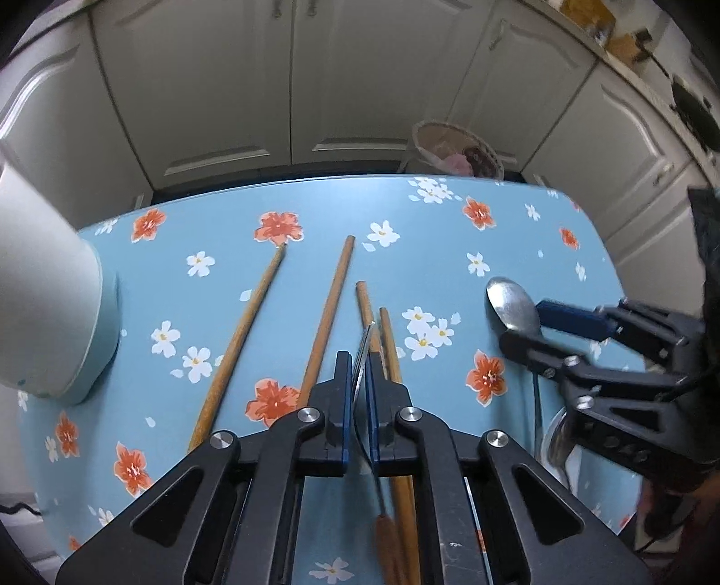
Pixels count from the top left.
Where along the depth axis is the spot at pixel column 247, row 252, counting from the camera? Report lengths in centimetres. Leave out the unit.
15.4
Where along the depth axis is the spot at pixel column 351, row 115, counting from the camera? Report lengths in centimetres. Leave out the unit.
65.4
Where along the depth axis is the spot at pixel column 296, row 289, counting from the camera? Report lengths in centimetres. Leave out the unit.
15.0
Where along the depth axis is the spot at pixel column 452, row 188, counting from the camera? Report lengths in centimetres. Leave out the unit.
20.6
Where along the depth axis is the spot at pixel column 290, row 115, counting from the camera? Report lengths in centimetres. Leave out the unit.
61.2
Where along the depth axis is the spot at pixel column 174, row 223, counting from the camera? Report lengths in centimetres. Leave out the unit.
15.4
